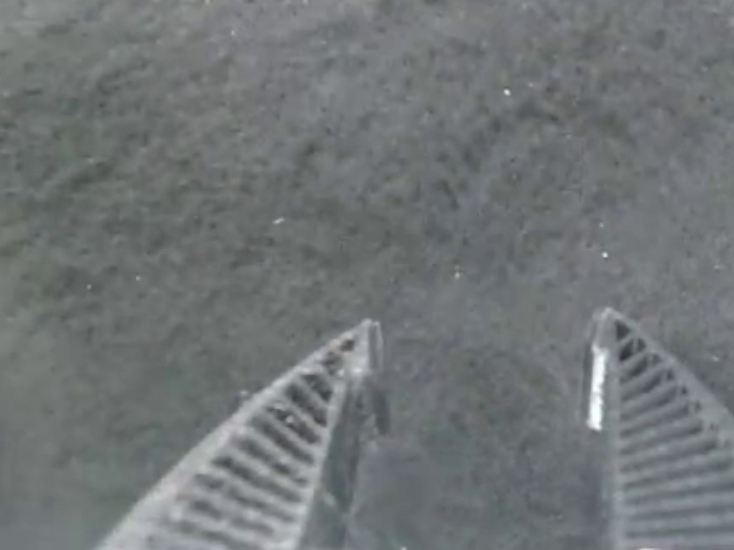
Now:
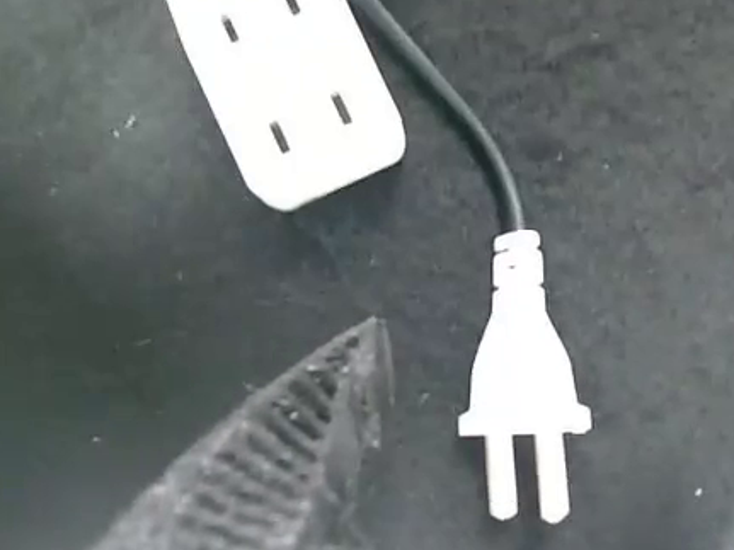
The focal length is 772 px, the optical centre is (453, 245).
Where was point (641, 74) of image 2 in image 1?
[151, 172]
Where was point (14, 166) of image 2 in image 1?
out of view
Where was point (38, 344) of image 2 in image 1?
out of view
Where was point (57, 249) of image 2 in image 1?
out of view
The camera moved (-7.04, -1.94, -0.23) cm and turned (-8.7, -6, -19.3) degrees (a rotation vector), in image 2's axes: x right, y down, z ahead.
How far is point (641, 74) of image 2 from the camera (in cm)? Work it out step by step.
Same point in image 1: (151, 172)
Lens distortion: small
With the camera's turn undone = (151, 172) rotated by (8.7, 6, 19.3) degrees = (291, -26)
Parallax in x = 291 - 641 = -350 px
Pixels from centre = 291 - 453 = -162 px
Depth = (focal length * move right - pixels from centre * move ahead) / parallax = (772 * (-7.04) - (-162) * (-0.23)) / (-350) = (-5434.88 - 37.26) / (-350) = -5472.14 / (-350) = 15.6 cm
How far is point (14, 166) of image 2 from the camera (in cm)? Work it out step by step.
Same point in image 1: out of view, so can't triangulate
Estimated depth ~ 15.6 cm
